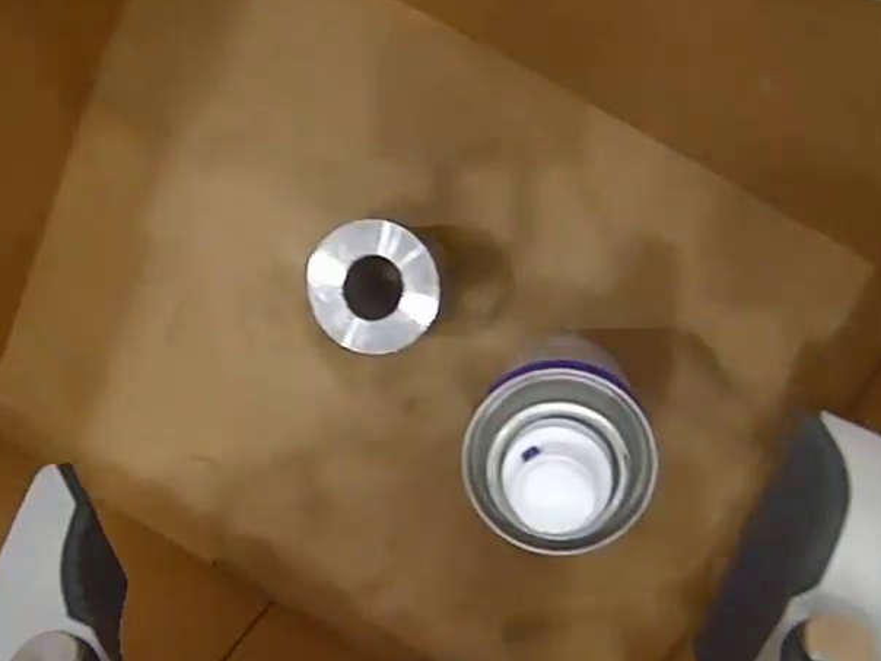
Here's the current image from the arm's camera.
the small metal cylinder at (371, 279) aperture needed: 4.2 centimetres.
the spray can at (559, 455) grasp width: 4.4 centimetres.
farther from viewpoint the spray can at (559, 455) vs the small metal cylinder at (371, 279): The small metal cylinder.
